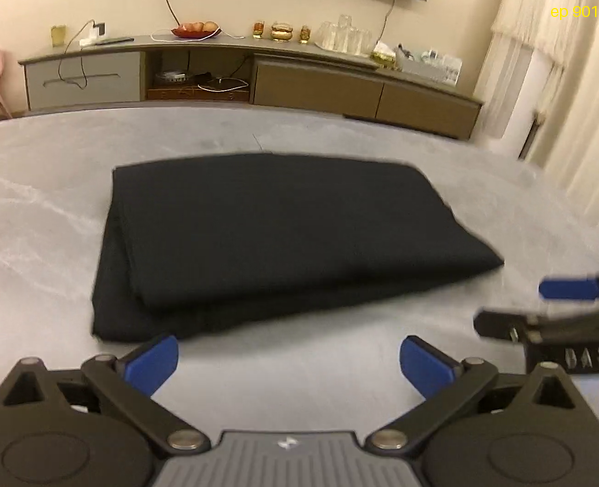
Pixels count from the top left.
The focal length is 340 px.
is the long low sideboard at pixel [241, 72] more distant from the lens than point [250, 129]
yes
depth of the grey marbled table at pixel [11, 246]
0.21 metres or so.
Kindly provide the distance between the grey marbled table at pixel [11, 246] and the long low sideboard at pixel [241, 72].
I get 1.56 metres.
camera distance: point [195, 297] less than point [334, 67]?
yes
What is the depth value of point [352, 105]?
Point [352, 105] sits about 1.48 metres away.
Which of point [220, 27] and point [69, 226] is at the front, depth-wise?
Point [69, 226], it seems.
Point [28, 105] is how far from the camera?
Close to 1.22 metres.
